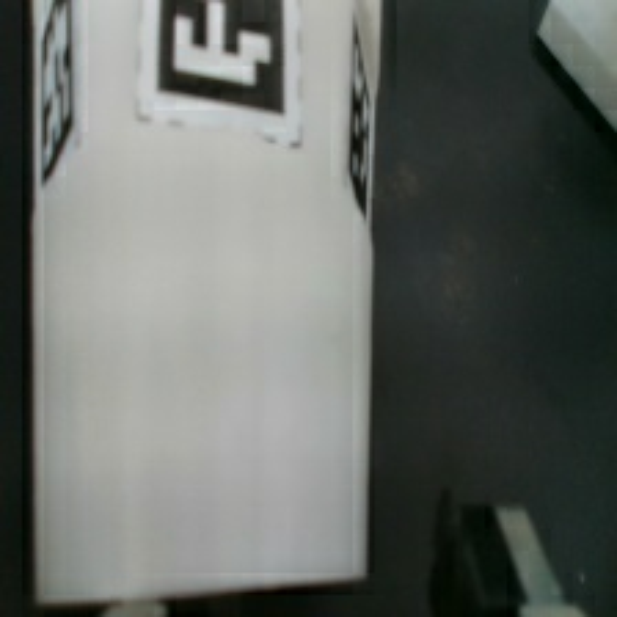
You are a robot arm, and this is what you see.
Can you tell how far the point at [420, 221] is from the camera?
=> approximately 0.148 m
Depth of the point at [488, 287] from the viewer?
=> approximately 0.142 m
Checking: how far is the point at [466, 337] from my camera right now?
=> approximately 0.137 m
